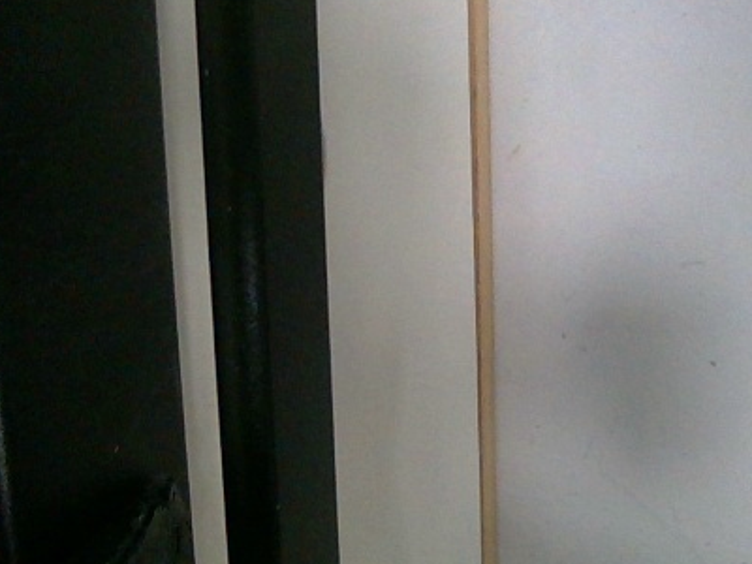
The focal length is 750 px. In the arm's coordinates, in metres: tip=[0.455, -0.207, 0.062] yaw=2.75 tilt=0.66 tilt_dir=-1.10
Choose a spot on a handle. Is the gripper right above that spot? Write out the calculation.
Handle: at (266, 324)
Spot straight below the gripper: (652, 353)
Gap right in the picture ≈ -0.011 m
Gap up in the picture ≈ 0.022 m
Picture right, in the arm's axes = (cos(yaw), sin(yaw)) = (cos(2.75), sin(2.75)) = (-0.924, 0.382)
Picture up, in the arm's axes = (-sin(yaw), cos(yaw)) = (-0.382, -0.924)
Move = gap right * picture right + gap up * picture up = -0.011 * (-0.924, 0.382) + 0.022 * (-0.382, -0.924) = (0.002, -0.025) m
Target = tip + move = (0.455, -0.207) + (0.002, -0.025) = (0.457, -0.232) m
Length of the move = sqrt(0.002^2 + (-0.025)^2) = 0.025 m
Lined up (within 0.02 m)? 0.025 >= 0.02, so no
